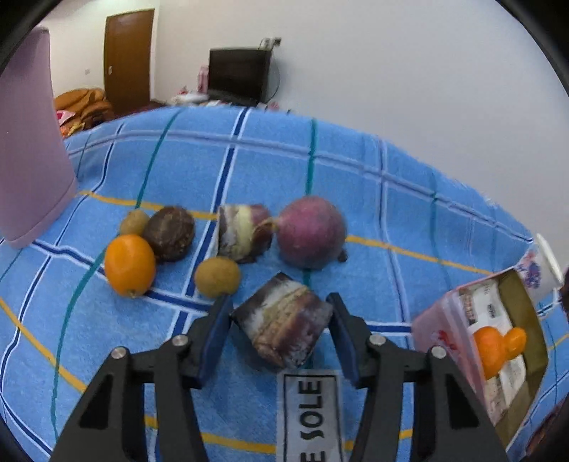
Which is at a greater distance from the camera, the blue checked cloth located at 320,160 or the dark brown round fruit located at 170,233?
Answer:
the blue checked cloth
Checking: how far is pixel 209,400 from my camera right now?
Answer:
about 8.9 cm
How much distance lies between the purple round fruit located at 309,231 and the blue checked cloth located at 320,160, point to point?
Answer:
about 10.2 cm
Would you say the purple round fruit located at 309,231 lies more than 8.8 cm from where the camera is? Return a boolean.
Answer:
true
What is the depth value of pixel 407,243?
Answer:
about 19.4 cm
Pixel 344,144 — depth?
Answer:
about 20.6 cm
